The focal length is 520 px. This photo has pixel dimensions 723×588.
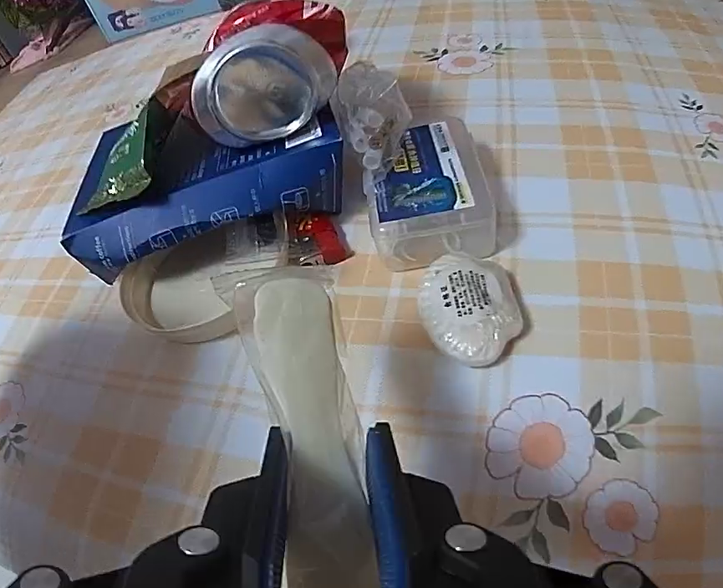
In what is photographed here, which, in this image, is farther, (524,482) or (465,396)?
(465,396)

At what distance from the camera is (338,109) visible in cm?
24.0

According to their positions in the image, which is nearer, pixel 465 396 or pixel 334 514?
pixel 334 514

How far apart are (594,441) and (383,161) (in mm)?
145

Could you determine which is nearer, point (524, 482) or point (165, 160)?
point (524, 482)

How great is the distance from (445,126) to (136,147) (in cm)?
15.1

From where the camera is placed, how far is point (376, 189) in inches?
8.86

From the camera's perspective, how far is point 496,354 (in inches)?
7.33

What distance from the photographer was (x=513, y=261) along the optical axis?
8.64 inches

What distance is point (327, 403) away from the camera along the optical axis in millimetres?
130

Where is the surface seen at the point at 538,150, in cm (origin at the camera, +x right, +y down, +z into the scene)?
(9.7, -7.8, 26.2)

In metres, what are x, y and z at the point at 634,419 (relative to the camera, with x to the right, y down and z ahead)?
(0.099, 0.044, 0.163)

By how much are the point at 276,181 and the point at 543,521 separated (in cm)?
17.8

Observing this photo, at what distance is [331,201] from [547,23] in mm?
268

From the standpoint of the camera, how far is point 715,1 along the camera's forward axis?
0.364m

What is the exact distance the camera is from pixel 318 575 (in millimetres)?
102

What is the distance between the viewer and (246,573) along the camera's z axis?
2.85 inches

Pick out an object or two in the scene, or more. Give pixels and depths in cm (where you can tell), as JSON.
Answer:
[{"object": "clear plastic box", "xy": [432, 191]}, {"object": "white round pack", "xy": [465, 313], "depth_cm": 19.1}]
